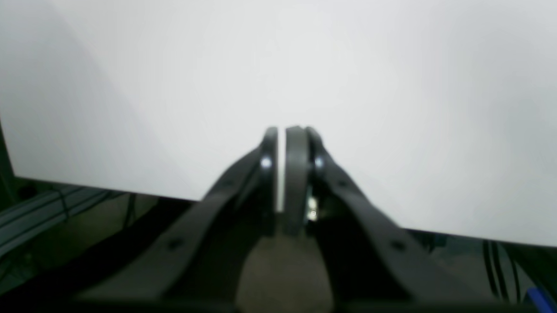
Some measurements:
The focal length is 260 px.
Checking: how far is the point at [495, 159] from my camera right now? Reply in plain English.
I'd estimate 133 mm.
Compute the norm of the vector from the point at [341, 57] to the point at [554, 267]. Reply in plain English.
It comes to 343 mm.
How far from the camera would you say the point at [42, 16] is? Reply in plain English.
I'd estimate 183 mm.
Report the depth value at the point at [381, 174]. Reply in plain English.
The depth is 151 mm.
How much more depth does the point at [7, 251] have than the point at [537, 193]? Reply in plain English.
Something like 350 mm.
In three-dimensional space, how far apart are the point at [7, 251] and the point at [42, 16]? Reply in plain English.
527 mm
